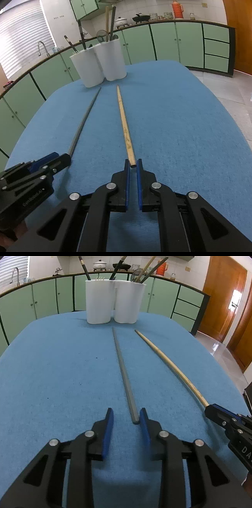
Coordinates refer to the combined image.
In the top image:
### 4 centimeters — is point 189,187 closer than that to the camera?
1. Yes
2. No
2

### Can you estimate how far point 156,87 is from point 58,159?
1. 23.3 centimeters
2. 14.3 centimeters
1

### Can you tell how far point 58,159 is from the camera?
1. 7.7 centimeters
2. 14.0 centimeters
2

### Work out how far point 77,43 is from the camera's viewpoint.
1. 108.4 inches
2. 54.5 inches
2

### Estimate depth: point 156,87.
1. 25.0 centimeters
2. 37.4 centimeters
1

